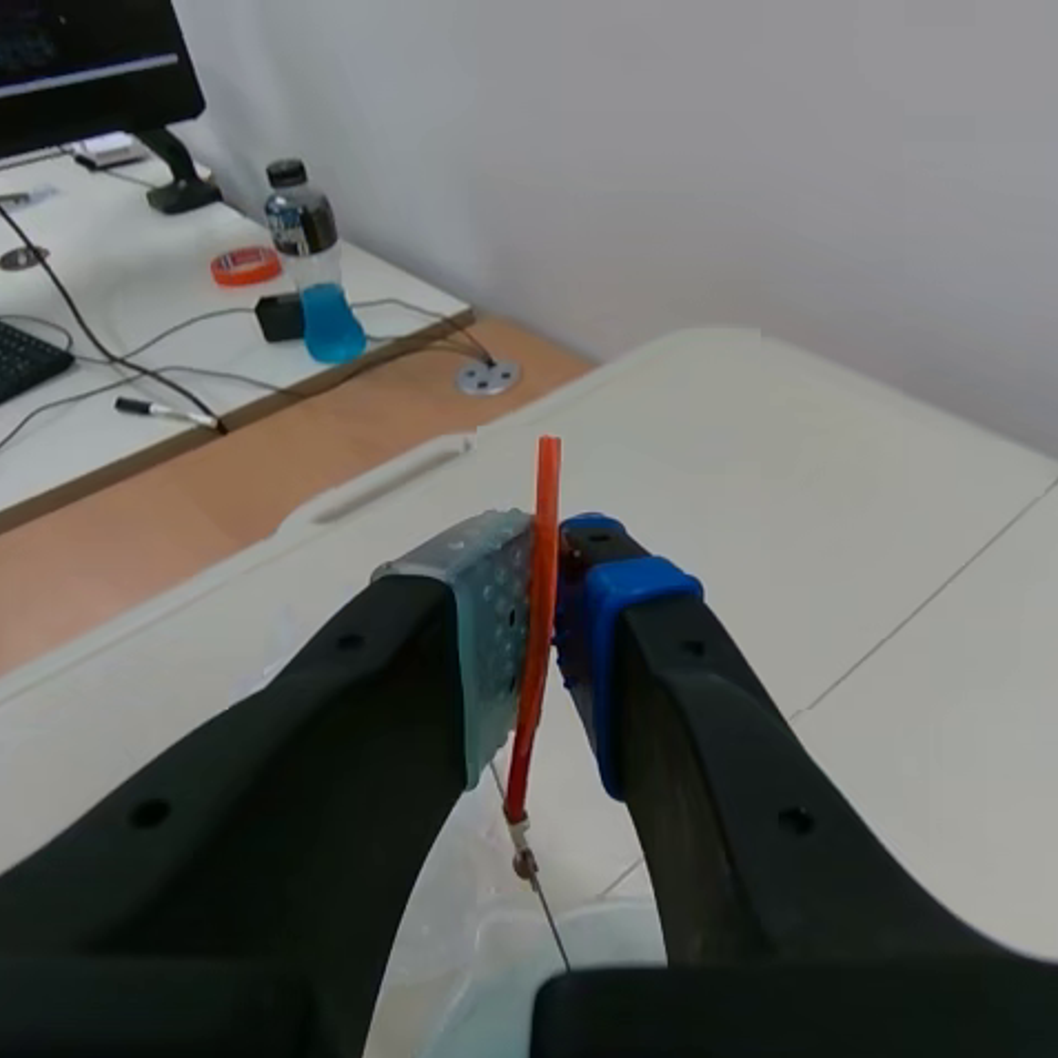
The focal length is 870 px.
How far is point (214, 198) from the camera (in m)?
1.446
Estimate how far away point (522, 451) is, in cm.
51.7
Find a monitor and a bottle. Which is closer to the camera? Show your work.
Monitor: pixel (9, 76), depth ≈ 108.2 cm
Bottle: pixel (300, 211), depth ≈ 90.5 cm
Compare the depths: 90.5 < 108.2
Answer: bottle
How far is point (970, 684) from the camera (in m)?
0.389
